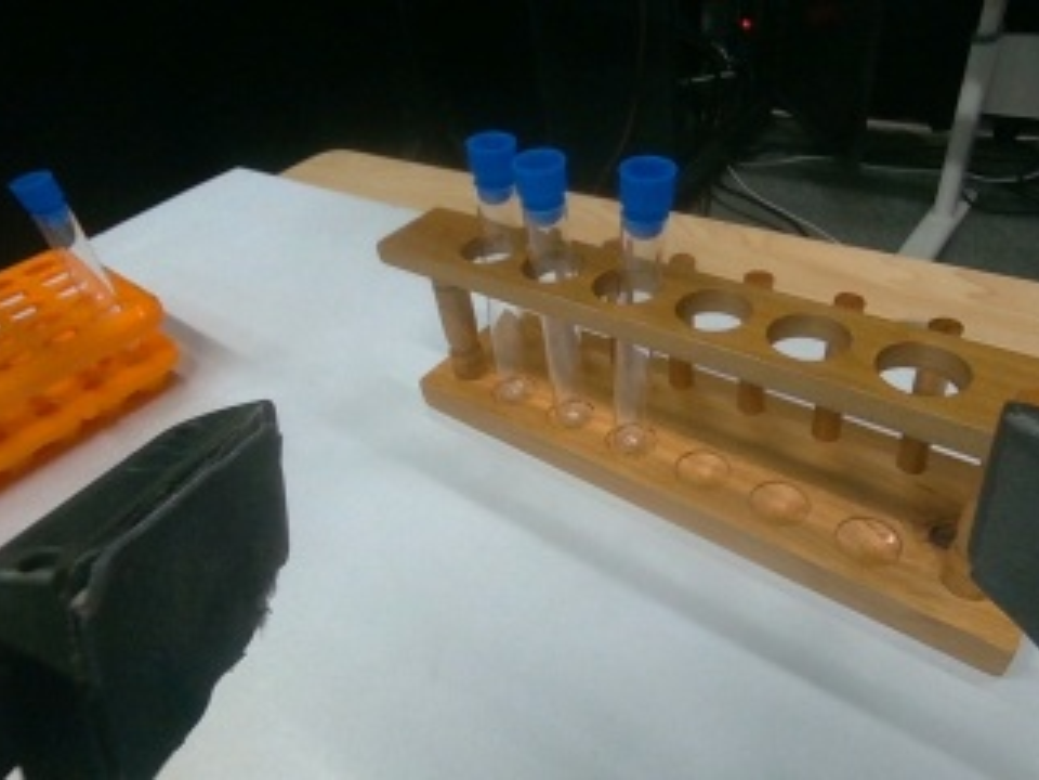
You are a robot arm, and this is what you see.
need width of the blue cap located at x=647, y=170 0.014m.
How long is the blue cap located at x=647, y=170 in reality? 0.021m.
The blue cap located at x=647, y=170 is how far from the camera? 0.204m.
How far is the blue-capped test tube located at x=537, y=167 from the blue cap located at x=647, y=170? 0.035m.
